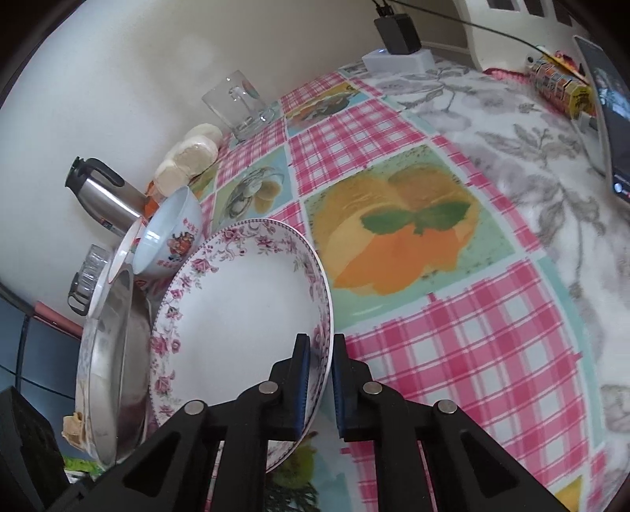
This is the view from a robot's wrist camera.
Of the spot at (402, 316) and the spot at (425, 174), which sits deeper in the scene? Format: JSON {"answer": "spot at (425, 174)"}
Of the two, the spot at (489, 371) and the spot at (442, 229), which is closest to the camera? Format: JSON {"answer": "spot at (489, 371)"}
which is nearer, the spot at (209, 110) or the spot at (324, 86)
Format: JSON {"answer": "spot at (324, 86)"}
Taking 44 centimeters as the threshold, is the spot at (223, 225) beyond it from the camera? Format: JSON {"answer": false}
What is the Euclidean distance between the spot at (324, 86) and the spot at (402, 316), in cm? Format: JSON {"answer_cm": 40.1}
